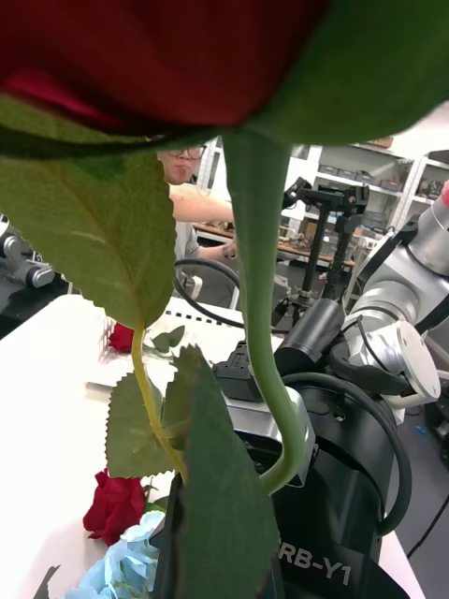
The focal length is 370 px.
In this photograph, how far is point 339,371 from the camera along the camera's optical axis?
280 mm

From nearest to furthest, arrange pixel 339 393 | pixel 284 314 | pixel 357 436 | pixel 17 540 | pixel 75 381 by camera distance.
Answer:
1. pixel 357 436
2. pixel 339 393
3. pixel 17 540
4. pixel 75 381
5. pixel 284 314

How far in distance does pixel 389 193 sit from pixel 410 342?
166.41 inches

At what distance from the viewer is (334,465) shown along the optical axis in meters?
0.194

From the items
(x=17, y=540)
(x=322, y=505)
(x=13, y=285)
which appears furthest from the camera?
(x=13, y=285)

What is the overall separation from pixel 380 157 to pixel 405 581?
171.22 inches

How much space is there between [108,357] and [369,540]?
684 millimetres

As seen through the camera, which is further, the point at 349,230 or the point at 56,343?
the point at 349,230

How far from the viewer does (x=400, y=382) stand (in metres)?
0.268

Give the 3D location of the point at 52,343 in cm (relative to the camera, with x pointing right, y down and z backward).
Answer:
(-36.6, 9.3, -78.9)

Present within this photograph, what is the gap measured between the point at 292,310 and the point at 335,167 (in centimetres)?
321.4

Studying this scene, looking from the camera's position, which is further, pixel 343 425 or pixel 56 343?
pixel 56 343

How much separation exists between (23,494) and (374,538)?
437mm

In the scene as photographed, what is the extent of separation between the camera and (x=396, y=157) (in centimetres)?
402.4

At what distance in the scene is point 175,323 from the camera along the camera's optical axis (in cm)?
90.2

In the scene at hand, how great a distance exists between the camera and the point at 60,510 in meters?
0.441

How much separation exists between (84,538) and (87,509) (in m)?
0.038

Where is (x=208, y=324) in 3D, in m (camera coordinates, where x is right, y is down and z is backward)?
(-0.035, 0.060, -0.905)

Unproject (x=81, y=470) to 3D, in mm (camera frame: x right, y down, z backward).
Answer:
(-195, 236, -504)

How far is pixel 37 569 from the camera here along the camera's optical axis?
0.377 m

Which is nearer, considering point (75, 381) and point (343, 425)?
point (343, 425)

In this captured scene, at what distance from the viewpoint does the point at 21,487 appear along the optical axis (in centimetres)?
45.9

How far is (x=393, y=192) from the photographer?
3.989m
